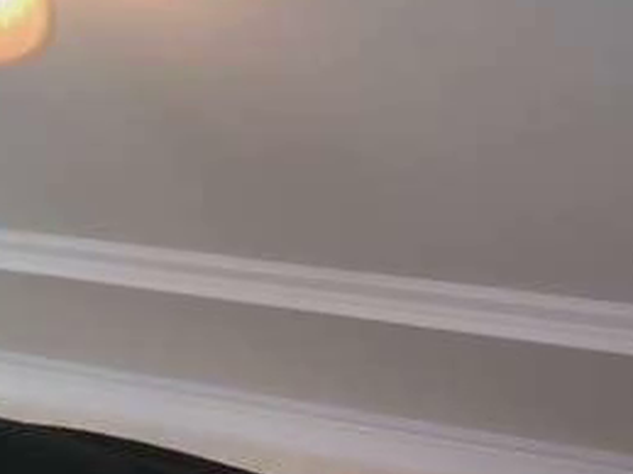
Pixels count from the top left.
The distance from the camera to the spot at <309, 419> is 11.0 ft.
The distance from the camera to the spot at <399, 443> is 10.6 ft.
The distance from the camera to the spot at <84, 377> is 12.1 ft.
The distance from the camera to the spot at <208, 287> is 9.2 ft.
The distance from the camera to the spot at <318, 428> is 10.9 ft.
